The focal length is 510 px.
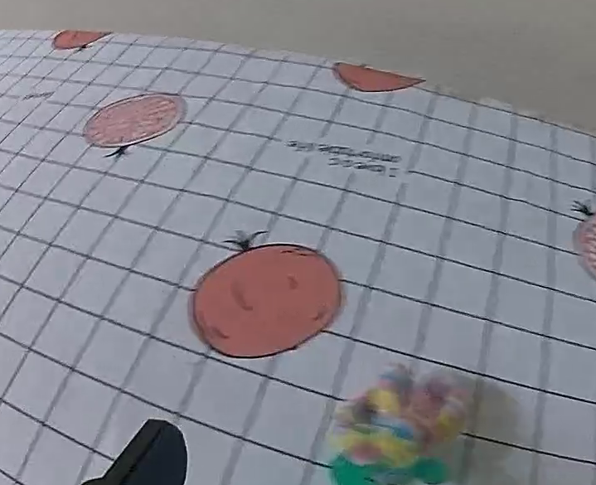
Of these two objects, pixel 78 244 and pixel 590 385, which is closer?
pixel 590 385

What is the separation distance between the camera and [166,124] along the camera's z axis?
331 mm

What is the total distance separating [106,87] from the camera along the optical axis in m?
0.370

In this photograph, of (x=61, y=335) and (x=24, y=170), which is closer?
(x=61, y=335)

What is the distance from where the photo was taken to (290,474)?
0.183m

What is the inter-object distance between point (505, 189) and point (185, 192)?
186 millimetres

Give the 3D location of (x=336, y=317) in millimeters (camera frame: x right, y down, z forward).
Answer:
(17, 34, 230)

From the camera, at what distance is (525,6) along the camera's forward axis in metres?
0.346

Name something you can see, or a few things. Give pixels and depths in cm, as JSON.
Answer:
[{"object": "blurred green-stemmed toy", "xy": [392, 458], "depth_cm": 14.4}, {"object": "table", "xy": [483, 225], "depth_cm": 26.4}]

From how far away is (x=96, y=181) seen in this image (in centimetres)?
29.8

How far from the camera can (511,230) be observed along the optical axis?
0.261 metres

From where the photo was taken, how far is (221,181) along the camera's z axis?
291mm

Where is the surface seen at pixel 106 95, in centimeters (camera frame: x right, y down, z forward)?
(-15.0, -11.2, 36.2)

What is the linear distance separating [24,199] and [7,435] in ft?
0.505

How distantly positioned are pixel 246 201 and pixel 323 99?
0.353ft

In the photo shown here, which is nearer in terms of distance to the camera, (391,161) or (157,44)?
(391,161)

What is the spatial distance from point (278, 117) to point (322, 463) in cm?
22.3

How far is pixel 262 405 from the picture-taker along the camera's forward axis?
0.203 meters
